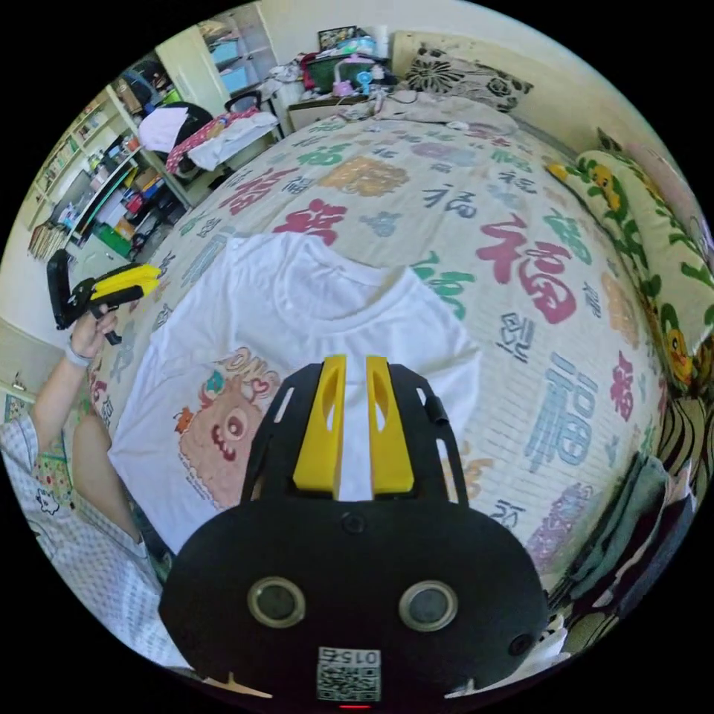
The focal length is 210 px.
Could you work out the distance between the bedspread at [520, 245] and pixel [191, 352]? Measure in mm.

689 mm

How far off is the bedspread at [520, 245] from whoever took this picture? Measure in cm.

29.8 cm

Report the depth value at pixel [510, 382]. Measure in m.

0.251 m

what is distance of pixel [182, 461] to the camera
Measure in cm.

29.0 cm

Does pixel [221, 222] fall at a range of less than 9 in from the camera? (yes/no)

no

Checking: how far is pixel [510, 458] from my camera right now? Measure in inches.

9.0 in

